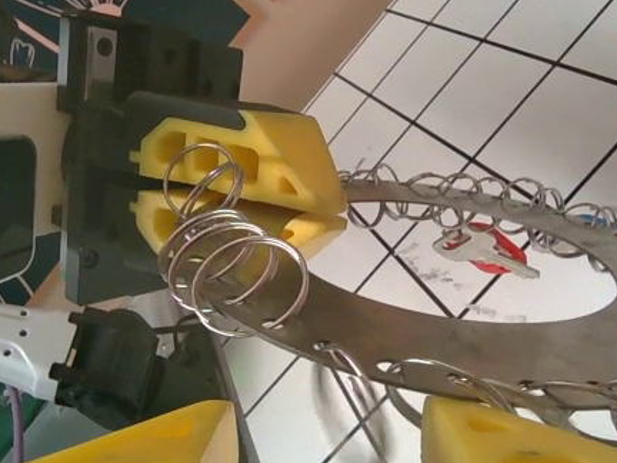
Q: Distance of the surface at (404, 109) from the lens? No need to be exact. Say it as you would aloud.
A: fifty-six centimetres
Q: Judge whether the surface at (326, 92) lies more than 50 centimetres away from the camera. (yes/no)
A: yes
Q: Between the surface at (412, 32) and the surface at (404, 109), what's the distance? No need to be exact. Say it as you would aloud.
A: twelve centimetres
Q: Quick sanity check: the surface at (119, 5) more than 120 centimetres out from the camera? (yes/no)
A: no
